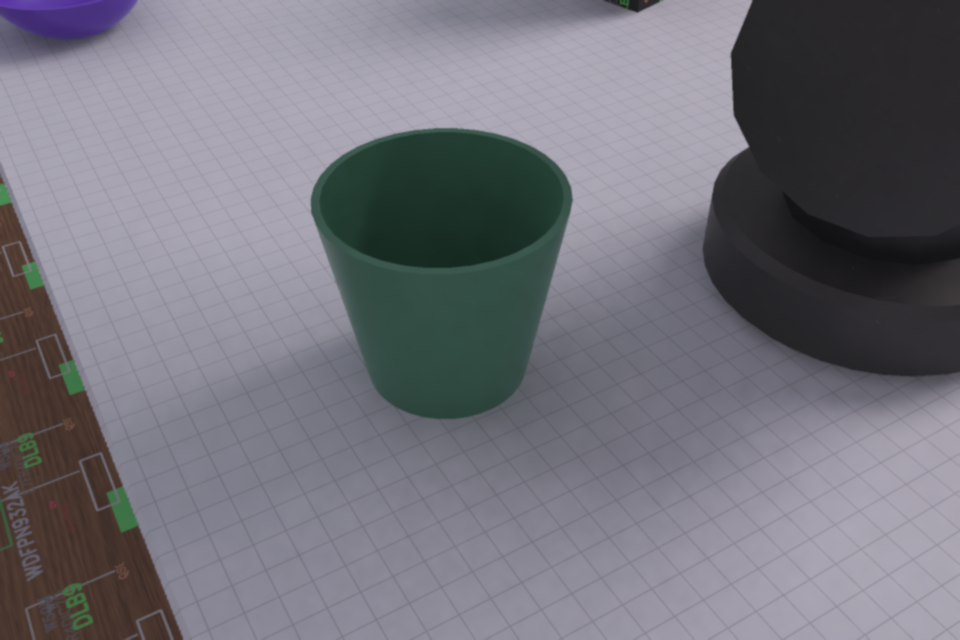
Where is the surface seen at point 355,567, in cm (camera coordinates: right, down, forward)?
(-3.9, 7.8, 30.6)

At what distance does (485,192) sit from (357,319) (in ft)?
0.24

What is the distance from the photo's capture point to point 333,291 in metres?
0.41

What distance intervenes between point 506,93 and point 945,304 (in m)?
0.28

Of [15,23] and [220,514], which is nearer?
[220,514]

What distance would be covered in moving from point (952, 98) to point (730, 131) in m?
0.21

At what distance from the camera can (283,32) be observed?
603 mm

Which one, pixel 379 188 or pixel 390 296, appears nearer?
pixel 390 296

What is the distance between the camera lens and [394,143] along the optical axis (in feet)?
1.16

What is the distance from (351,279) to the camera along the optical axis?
1.022ft

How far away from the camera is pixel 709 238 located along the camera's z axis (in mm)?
408

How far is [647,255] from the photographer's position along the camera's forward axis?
0.43 meters

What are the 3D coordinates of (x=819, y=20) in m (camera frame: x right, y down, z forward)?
(0.110, -0.097, 0.315)

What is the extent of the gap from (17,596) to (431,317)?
113.4 cm

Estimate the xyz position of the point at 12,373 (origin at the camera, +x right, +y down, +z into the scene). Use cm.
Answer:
(-73.8, 8.4, 153.2)

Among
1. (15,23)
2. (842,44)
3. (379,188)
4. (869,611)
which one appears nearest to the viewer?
(869,611)

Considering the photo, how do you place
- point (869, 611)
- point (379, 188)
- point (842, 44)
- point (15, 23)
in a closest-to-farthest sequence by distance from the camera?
point (869, 611) → point (842, 44) → point (379, 188) → point (15, 23)

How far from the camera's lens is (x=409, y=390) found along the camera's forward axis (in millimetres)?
344

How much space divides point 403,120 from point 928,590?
13.46 inches

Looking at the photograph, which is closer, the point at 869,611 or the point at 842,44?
the point at 869,611

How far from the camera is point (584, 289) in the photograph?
41.0 centimetres

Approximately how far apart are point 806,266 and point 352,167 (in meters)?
0.17

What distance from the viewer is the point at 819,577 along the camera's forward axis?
0.992 feet
